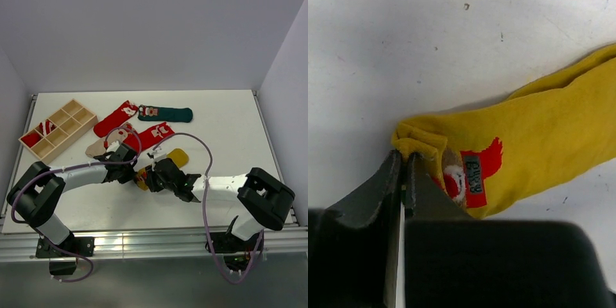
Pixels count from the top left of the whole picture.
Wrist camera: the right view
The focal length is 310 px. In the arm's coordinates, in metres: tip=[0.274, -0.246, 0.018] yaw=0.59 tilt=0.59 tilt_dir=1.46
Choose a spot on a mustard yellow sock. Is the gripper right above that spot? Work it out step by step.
Mustard yellow sock: at (561, 129)
Spot straight below the gripper: (399, 149)
Error right in the image ≈ 0.098 m
Error up in the image ≈ -0.002 m
Image right, in the arm's axes = (cos(yaw), sin(yaw)) = (cos(0.59), sin(0.59)) = (0.831, 0.556)
Image up, in the arm's axes = (-sin(yaw), cos(yaw)) = (-0.556, 0.831)
Move = error right * image right + error up * image up = 0.098 * (0.831, 0.556) + (-0.002) * (-0.556, 0.831) = (0.083, 0.053) m
Target = tip + move = (0.274, -0.246) + (0.083, 0.053) = (0.357, -0.193) m
Length of the move = sqrt(0.083^2 + 0.053^2) = 0.098 m
Lined up (within 0.02 m)? 0.098 >= 0.02, so no
